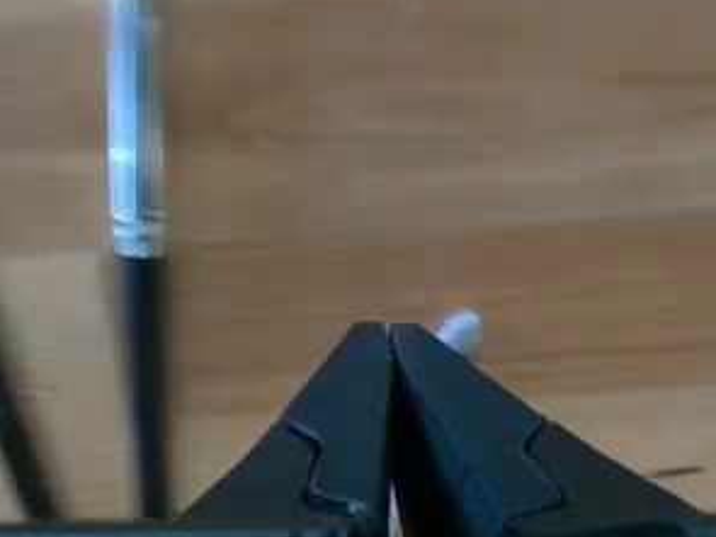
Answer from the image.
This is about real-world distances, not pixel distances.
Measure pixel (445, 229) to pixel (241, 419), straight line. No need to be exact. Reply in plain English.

As the crow flies, pixel (445, 229) to pixel (241, 419) is 48 millimetres.

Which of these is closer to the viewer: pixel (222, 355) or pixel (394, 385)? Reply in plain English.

In the comparison between pixel (222, 355) and pixel (394, 385), the closer to the camera is pixel (394, 385).

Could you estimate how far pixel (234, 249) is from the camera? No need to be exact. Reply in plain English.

Pixel (234, 249) has a depth from the camera of 125 millimetres.

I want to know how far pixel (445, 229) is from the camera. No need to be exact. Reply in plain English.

The depth at pixel (445, 229) is 126 millimetres.

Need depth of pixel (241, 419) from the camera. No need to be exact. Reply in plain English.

Pixel (241, 419) appears at a camera distance of 138 millimetres.

